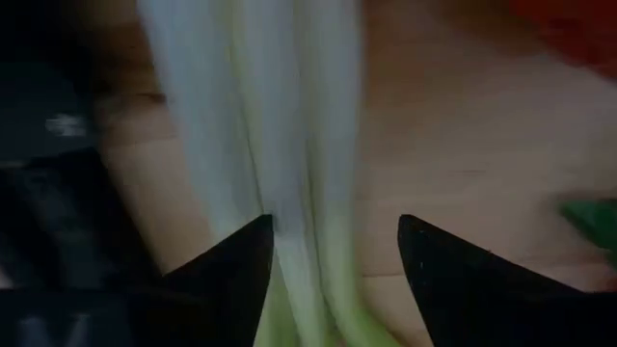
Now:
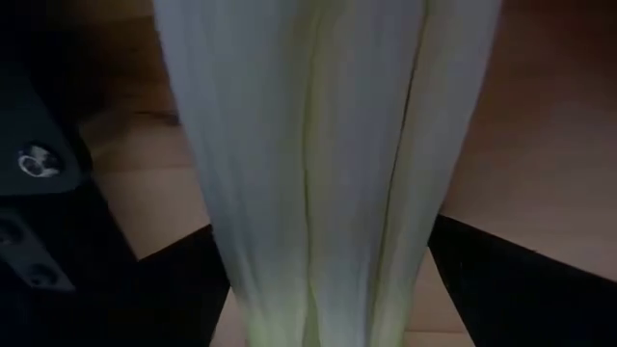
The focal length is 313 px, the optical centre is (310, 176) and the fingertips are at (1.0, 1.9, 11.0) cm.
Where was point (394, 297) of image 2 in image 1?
[332, 224]
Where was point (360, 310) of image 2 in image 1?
[301, 238]
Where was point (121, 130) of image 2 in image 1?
[123, 110]
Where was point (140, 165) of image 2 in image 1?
[137, 138]
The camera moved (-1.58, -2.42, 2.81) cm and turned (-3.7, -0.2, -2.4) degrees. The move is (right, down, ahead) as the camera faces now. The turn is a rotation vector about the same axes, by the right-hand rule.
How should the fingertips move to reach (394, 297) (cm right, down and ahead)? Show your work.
Same point in image 1: (332, 224)
Lens distortion: small
Without the rotation = (332, 224) rotated by (3.7, 0.2, 2.4) degrees = (331, 204)
Parallax in y = 204 - 297 = -93 px
Pixels from centre = 204 - 176 = 28 px
Depth = (focal length × move down - pixels from centre × move ahead) / parallax = (313 × (-2.42) - 28 × 2.81) / (-93) = (-757.46 - 78.68) / (-93) = -836.14 / (-93) = 9.0 cm
Right of the camera = (x - centre x) × depth / focal length = (394 - 310) × 9.0 / 313 = 2.4 cm
Down from the camera = (y - centre y) × depth / focal length = (297 - 176) × 9.0 / 313 = 3.5 cm
Offset = (right, down, depth) - fingertips = (2.4, 3.5, 9.0) - (1.0, 1.9, 11.0) = (1.4, 1.6, -2.0) cm
Between the fingers? yes
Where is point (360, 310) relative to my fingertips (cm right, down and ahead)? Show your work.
Same point in image 1: (301, 238)
Lens distortion: small
Without the rotation = (301, 238) rotated by (3.7, 0.2, 2.4) degrees = (300, 217)
Parallax in y = 217 - 310 = -93 px
Pixels from centre = 217 - 176 = 41 px
Depth = (focal length × move down - pixels from centre × move ahead) / parallax = (313 × (-2.42) - 41 × 2.81) / (-93) = (-757.46 - 115.21) / (-93) = -872.67 / (-93) = 9.4 cm
Right of the camera = (x - centre x) × depth / focal length = (360 - 310) × 9.4 / 313 = 1.5 cm
Down from the camera = (y - centre y) × depth / focal length = (310 - 176) × 9.4 / 313 = 4.0 cm
Offset = (right, down, depth) - fingertips = (1.5, 4.0, 9.4) - (1.0, 1.9, 11.0) = (0.5, 2.1, -1.6) cm
Between the fingers? maybe
